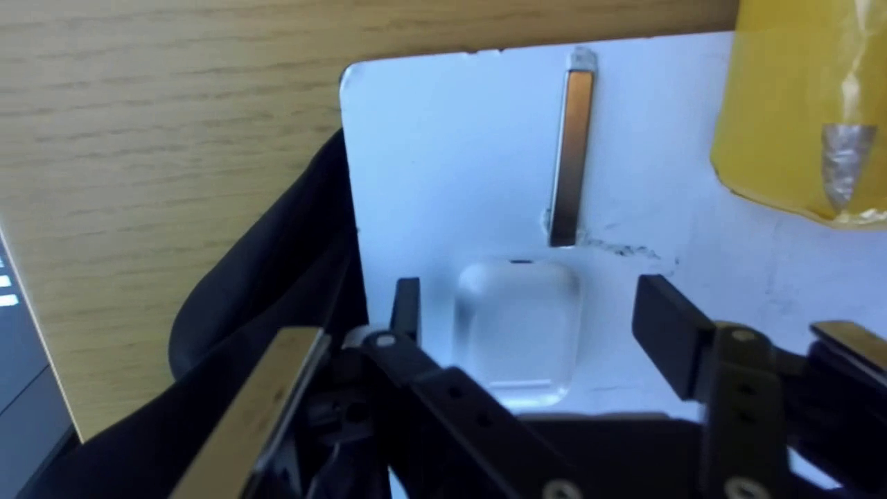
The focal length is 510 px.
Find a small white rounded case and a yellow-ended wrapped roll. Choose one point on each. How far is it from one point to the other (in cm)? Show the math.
Small white rounded case: pixel (520, 333), depth ≈ 17.2 cm
Yellow-ended wrapped roll: pixel (797, 118), depth ≈ 13.7 cm
Offset across the image ≈ 9.4 cm
Depth offset = 17.2 - 13.7 = 3.5 cm
Total distance = sqrt(offset across the image^2 + depth offset^2) = sqrt(9.4^2 + 3.5^2) = 10.0 cm
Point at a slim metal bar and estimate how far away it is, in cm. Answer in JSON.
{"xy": [572, 156], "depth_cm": 16.7}
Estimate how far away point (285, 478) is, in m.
0.085
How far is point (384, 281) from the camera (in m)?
0.173
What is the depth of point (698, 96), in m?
0.170
